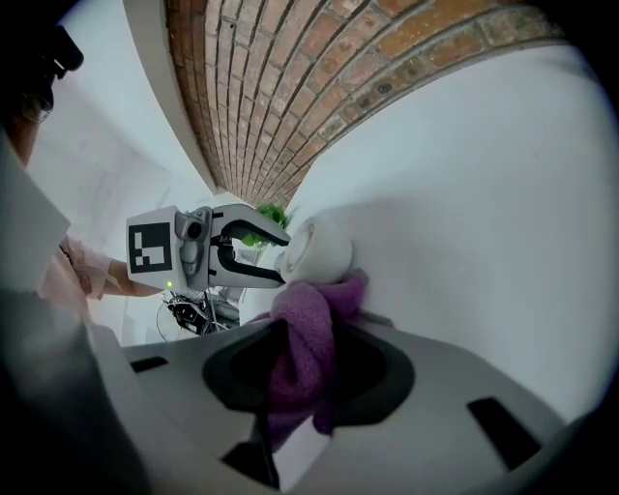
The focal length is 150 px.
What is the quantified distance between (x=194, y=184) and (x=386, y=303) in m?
2.56

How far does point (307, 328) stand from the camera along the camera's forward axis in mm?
86

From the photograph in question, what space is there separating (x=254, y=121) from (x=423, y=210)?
0.66 metres

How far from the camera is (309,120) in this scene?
1.220 feet

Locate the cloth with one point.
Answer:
(310, 318)

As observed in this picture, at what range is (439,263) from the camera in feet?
0.23

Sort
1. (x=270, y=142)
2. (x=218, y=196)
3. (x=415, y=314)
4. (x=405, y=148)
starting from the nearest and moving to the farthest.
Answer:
(x=415, y=314) < (x=405, y=148) < (x=270, y=142) < (x=218, y=196)

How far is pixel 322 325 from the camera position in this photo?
3.52 inches

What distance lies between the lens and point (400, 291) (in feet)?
0.28

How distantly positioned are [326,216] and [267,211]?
179 millimetres

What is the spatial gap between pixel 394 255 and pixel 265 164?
860mm

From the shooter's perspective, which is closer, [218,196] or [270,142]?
[270,142]

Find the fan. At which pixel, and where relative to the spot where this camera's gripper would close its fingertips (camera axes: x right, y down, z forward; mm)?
[318, 250], offset (15, -48, 14)

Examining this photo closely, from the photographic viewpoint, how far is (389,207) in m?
0.13

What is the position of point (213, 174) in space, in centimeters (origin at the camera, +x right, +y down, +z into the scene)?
(-108.5, -79.7, 140.0)

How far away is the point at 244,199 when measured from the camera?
1.87 meters

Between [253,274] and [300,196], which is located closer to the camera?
[253,274]

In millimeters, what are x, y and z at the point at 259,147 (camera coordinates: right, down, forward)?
(-238, -473, 617)

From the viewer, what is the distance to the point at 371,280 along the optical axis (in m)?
0.11
